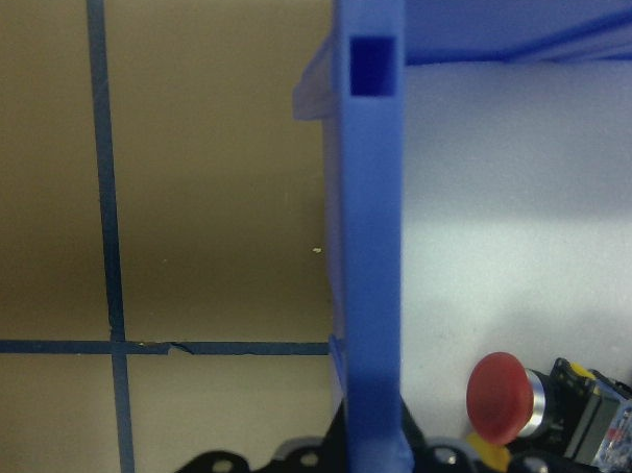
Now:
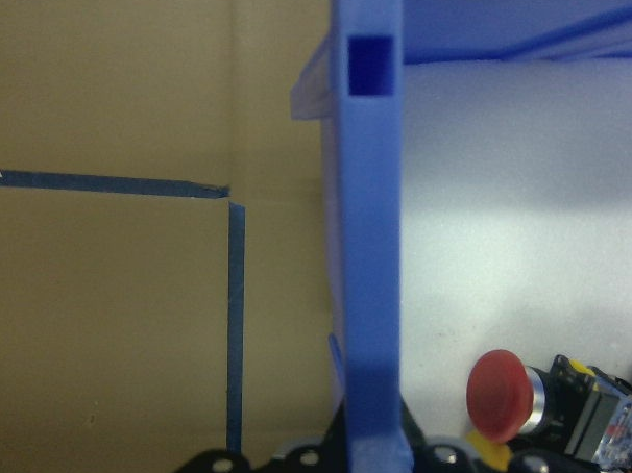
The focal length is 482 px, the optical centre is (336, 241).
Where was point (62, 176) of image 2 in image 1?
out of view
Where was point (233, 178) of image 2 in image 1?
out of view
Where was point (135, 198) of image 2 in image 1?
out of view
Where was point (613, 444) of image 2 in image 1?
moved
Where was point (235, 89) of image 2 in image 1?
out of view
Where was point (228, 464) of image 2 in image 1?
on the gripper
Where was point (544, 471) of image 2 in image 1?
on the gripper
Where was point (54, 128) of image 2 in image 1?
out of view
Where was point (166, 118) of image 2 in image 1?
out of view
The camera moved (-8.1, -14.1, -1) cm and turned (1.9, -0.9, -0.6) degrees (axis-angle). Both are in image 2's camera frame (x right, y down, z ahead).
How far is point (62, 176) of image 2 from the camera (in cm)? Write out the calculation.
In image 1: out of view, so can't triangulate
Depth by eye ≈ 29.5 cm
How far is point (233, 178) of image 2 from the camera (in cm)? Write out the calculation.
In image 1: out of view, so can't triangulate
Depth by eye ≈ 30.1 cm
